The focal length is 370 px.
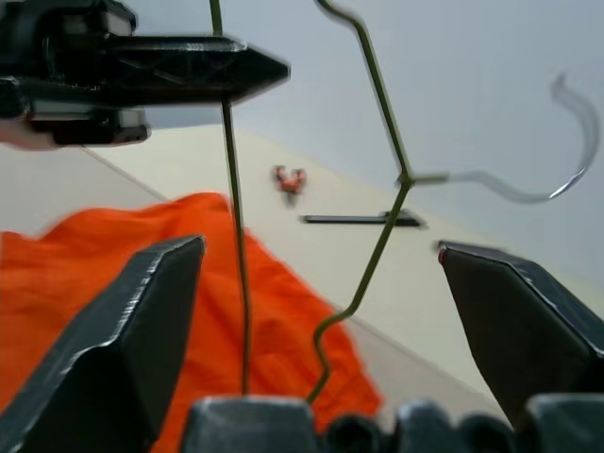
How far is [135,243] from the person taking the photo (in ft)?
1.220

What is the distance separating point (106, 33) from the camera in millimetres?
152

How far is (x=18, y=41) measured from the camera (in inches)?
5.40

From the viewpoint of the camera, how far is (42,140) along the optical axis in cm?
16.0

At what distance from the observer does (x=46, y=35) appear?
0.143m

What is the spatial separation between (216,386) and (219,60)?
0.714ft

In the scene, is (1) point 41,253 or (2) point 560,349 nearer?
(2) point 560,349

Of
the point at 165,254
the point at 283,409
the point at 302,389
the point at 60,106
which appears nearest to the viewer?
the point at 283,409

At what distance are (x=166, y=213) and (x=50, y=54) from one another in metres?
0.287

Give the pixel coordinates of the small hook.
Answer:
[592,138]

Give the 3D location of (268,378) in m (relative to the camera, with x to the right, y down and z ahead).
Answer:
(-0.023, 0.114, 0.277)

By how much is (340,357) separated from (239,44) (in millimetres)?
248

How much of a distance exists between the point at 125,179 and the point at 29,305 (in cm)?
32.8

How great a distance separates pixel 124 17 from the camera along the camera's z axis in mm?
167

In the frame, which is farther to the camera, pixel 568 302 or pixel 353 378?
pixel 353 378

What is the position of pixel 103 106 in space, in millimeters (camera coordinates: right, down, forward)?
(-82, -50, 155)

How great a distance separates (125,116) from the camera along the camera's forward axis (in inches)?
6.55

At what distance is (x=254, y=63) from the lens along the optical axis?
152mm
